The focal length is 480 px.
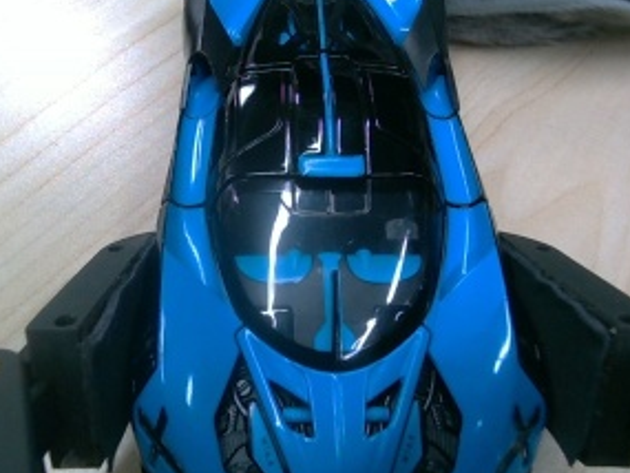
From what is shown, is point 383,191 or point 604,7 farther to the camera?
point 604,7

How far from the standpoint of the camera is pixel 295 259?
76 mm

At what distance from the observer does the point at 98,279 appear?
0.073 m

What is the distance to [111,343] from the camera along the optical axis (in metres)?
0.067

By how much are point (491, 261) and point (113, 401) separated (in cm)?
6.3

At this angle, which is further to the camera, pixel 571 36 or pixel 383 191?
pixel 571 36

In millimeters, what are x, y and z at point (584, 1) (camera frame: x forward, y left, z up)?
(150, -81, 71)

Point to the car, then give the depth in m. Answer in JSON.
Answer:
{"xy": [328, 246], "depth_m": 0.076}

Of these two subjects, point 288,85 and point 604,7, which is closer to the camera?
point 288,85

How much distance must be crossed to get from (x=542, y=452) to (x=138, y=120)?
0.124 meters

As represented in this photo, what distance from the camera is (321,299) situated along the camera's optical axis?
7.4 centimetres

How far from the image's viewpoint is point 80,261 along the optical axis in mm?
110

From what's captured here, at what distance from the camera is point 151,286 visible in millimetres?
81

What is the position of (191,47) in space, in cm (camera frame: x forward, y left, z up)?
(9.7, 2.6, 3.9)

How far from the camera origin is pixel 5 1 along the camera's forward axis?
156mm

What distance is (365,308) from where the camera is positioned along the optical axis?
7.4 cm

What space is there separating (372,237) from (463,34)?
110 millimetres
